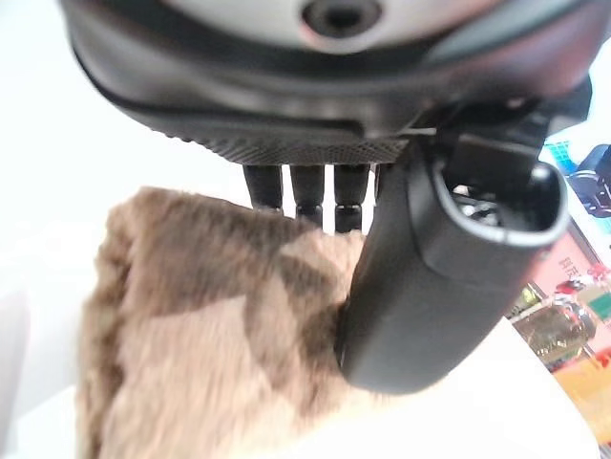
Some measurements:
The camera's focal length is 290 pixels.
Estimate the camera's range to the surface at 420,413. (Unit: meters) The distance from the camera to the surface at 420,413 is 0.153 m.
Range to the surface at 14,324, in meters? The z-distance from the camera to the surface at 14,324 is 0.098 m.
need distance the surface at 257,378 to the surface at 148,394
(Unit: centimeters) The direct distance between the surface at 257,378 and the surface at 148,394 works out to 3.7 cm.
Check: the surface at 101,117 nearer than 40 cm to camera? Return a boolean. true
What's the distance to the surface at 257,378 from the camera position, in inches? The surface at 257,378 has a depth from the camera of 4.4 in.
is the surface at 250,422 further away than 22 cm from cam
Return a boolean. false
